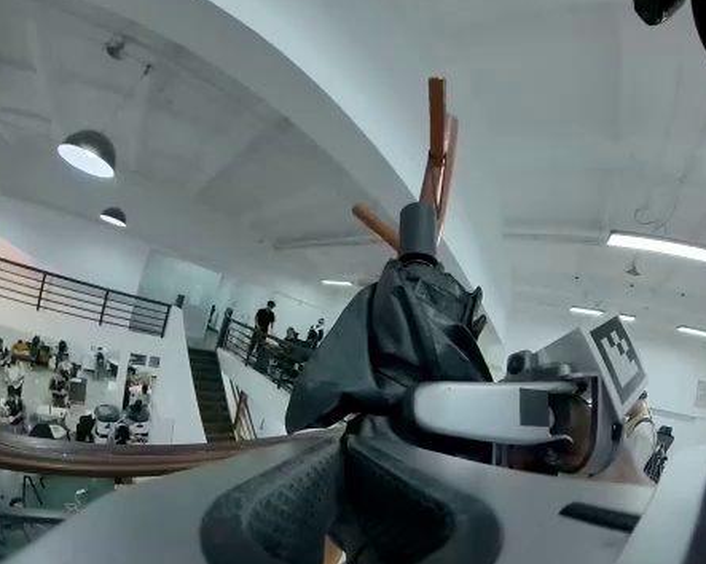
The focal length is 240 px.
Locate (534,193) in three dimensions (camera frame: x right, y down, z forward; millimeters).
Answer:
(2118, -1098, 2457)

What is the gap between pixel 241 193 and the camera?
4.209 m

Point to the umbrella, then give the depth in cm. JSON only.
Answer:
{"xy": [405, 330], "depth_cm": 13.4}

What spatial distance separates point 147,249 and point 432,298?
251.06 inches

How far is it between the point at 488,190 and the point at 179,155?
14.611 ft

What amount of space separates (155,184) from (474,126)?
17.093 feet

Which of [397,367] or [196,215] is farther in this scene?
[196,215]

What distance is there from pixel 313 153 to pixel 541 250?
12.050ft

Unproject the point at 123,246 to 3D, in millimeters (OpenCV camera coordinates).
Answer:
(-4919, -967, 4027)

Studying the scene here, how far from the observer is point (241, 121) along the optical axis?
261.3 cm

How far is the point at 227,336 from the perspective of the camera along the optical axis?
5.697 metres

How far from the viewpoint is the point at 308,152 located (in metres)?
3.013

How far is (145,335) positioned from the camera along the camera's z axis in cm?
431.2

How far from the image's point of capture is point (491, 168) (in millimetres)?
2335

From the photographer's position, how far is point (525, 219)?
2927 millimetres

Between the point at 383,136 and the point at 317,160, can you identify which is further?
the point at 317,160

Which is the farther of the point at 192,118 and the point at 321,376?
the point at 192,118

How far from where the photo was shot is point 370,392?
0.377 feet
